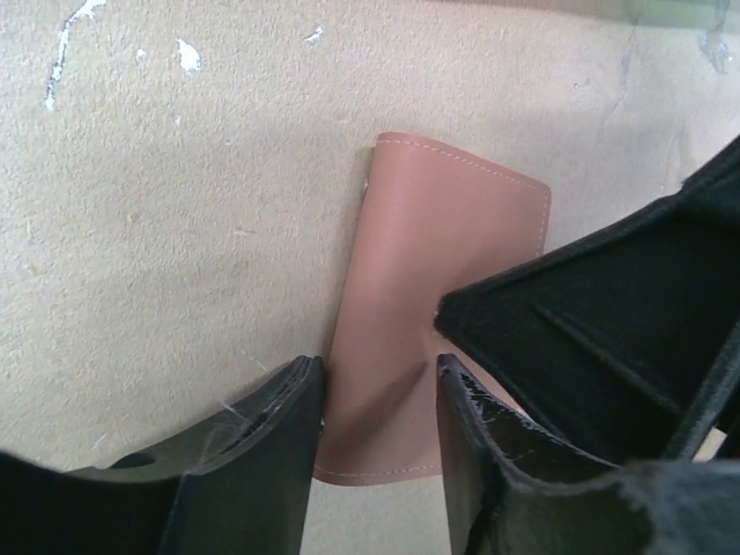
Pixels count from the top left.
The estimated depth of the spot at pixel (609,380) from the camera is 11.0 cm.
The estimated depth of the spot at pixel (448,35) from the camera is 16.8 cm.
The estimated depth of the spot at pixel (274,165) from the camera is 14.3 cm.
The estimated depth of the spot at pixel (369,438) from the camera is 15.0 cm.
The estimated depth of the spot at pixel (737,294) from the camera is 9.3 cm.
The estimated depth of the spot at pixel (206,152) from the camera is 13.3 cm.
